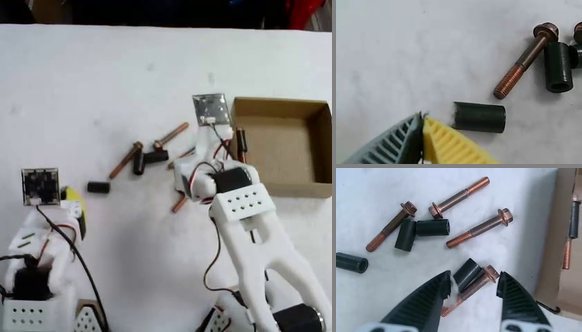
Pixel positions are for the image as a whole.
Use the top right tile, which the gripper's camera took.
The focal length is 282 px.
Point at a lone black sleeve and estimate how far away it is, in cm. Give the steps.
Location: (478, 117)
Edge pixels: (454, 115), (505, 120)
Size in pixels = √((505 - 454)² + (120 - 115)²) = 51 px
True size ≈ 3.3 cm
Depth = focal length × true size / size in pixels = 282 × 3.3 / 51 = 18.2 cm
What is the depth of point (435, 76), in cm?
20.7
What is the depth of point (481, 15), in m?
0.238
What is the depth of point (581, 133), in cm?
18.9
